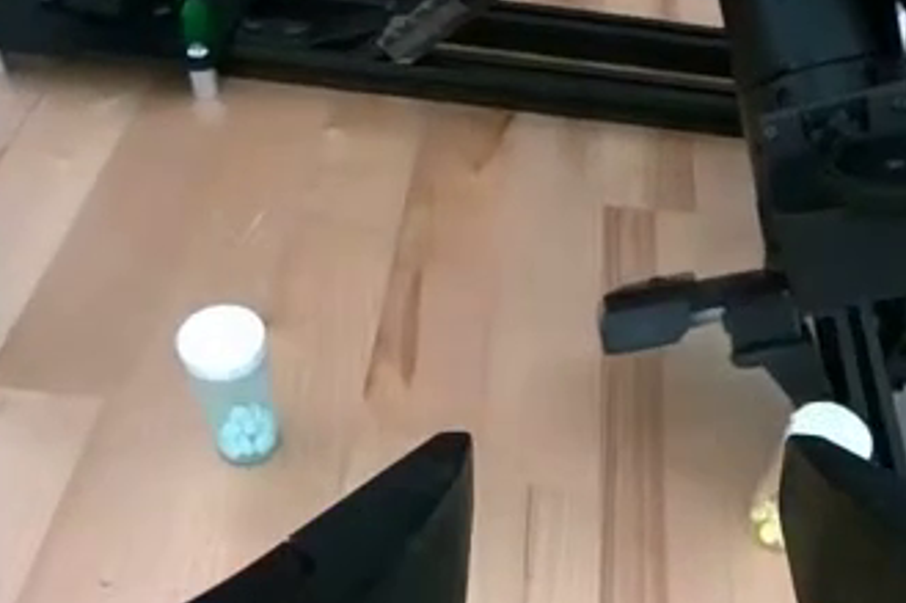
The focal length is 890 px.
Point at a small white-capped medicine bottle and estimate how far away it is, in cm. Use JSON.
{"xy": [221, 337], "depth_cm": 28.4}
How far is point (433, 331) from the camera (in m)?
0.376
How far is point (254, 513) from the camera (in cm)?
31.4
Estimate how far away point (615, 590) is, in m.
0.310
